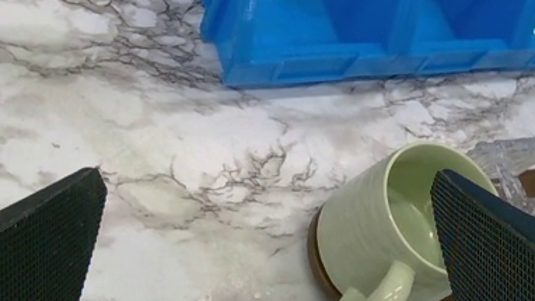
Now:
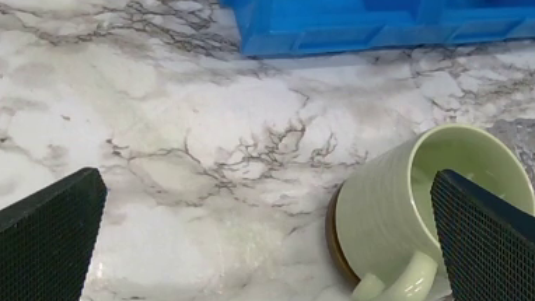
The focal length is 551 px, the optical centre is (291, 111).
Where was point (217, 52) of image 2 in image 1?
[200, 83]
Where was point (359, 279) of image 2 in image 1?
[340, 294]
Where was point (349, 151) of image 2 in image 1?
[328, 176]
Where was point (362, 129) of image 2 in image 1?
[340, 155]
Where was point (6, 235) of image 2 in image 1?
on the gripper
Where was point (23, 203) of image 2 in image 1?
on the gripper
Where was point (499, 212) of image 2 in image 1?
on the gripper
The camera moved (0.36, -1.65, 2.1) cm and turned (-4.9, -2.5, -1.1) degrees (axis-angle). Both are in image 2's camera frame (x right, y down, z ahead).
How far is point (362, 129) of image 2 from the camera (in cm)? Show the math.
Match in image 1: (340, 155)
Lens distortion: small
Without the rotation = (340, 155) rotated by (4.9, 2.5, 1.1) degrees = (364, 109)
Parallax in y = 109 - 129 = -20 px
Pixels from centre = 109 - 111 = -2 px
Depth = (focal length · move down - pixels from centre · move ahead) / parallax = (551 · (-1.65) - (-2) · 2.1) / (-20) = (-909.15 - (-4.2)) / (-20) = -904.95 / (-20) = 45.2 cm
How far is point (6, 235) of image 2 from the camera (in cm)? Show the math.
Match in image 1: it moves with the camera, so can't triangulate
Estimated depth ≈ 10.0 cm
